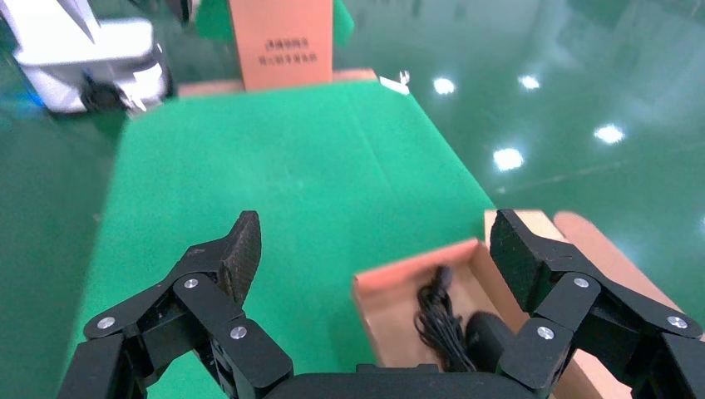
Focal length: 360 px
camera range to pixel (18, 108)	185 cm
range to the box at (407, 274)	45 cm
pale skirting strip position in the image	Pale skirting strip not visible
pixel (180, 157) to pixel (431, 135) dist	45 cm
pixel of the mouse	(490, 332)
